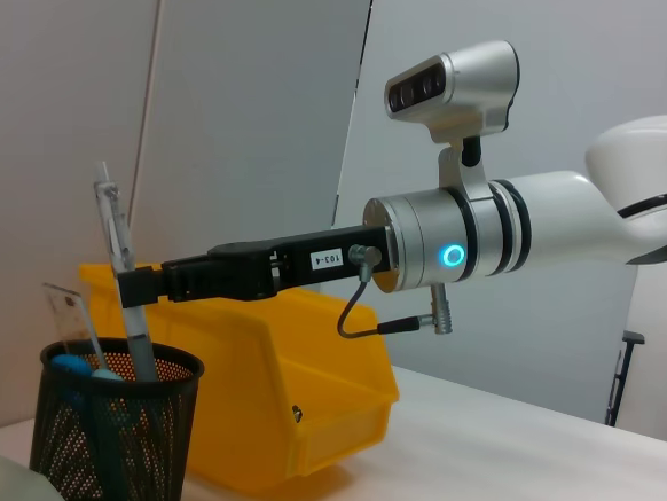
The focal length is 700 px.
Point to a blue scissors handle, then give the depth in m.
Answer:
(71, 365), 0.346 m

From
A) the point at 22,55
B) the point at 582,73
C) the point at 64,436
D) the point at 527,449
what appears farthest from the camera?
the point at 582,73

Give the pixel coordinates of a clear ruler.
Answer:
(69, 313)

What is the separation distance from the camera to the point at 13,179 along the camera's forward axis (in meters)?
0.474

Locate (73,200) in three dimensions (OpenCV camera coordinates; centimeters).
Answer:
(-19.6, -3.8, 52.6)

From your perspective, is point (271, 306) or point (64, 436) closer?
point (64, 436)

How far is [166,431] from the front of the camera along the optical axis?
36.0 centimetres

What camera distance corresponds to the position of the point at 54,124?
497 mm

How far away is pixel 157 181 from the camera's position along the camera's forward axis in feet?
1.986

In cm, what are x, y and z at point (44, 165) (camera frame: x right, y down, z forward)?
(-20.5, -6.0, 49.6)

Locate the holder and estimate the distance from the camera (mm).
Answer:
(112,438), 346 mm

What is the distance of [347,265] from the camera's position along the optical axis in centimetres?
39.2

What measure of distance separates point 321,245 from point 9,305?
0.247m

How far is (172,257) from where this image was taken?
64.3cm

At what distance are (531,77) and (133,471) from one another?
0.715m

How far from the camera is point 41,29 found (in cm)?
47.2

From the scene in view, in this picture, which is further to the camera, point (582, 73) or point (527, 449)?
point (582, 73)

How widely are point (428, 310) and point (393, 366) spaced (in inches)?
3.53

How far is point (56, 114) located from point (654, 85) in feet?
2.326

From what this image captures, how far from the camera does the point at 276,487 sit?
483 millimetres
